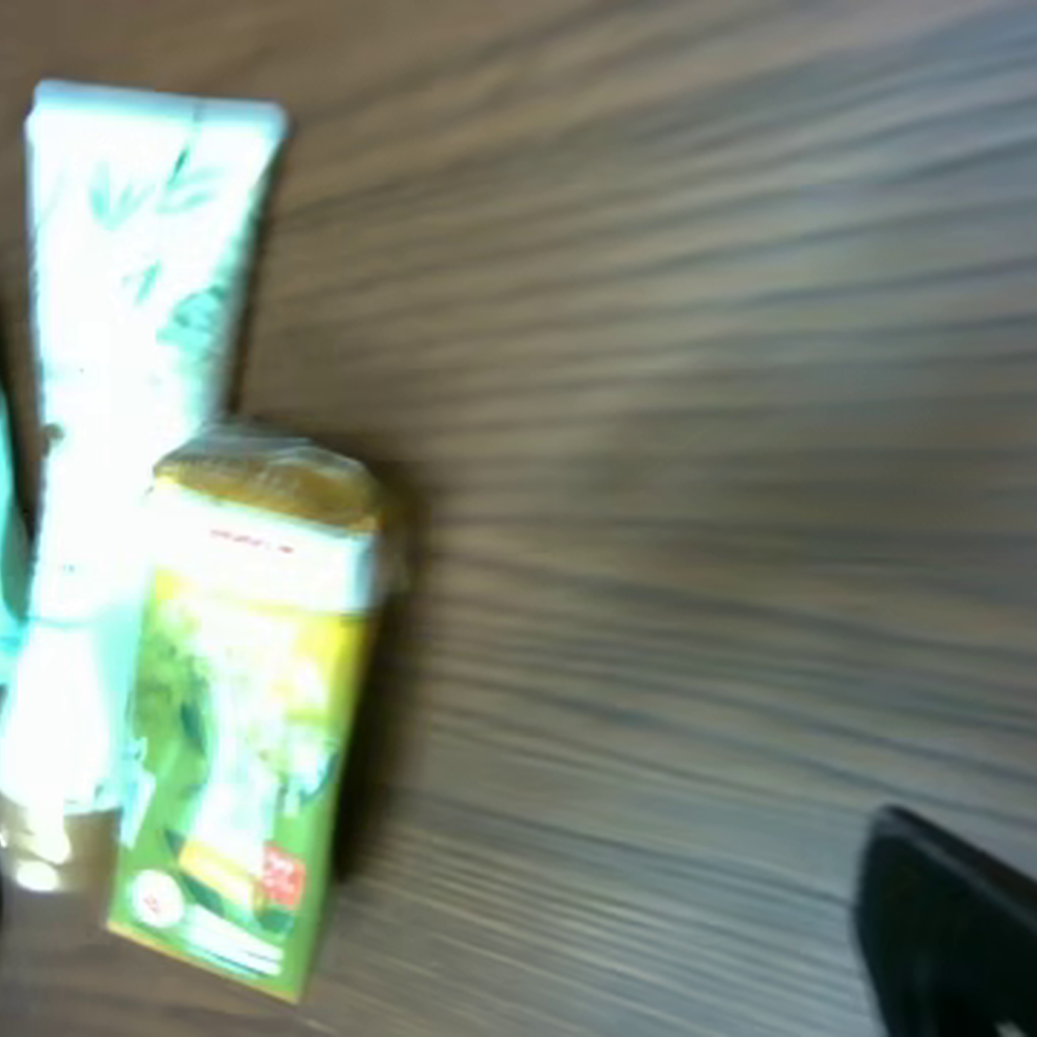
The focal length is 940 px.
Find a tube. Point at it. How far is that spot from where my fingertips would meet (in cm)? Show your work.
Where the fingertips would meet: pixel (421, 857), depth ≈ 9.5 cm
Tube: pixel (148, 159), depth ≈ 23.6 cm
Ahead = object depth - fingertip depth = 23.6 - 9.5 = 14.1 cm
Right of the fingertips ≈ -7.0 cm
Down from the fingertips ≈ -12.5 cm
Total distance = √(ahead² + right² + down²) = √(14.1² + (-7.0)² + (-12.5)²) = 20.1 cm
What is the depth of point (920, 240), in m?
0.17
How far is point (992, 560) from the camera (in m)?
0.18
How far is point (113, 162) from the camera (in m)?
0.24
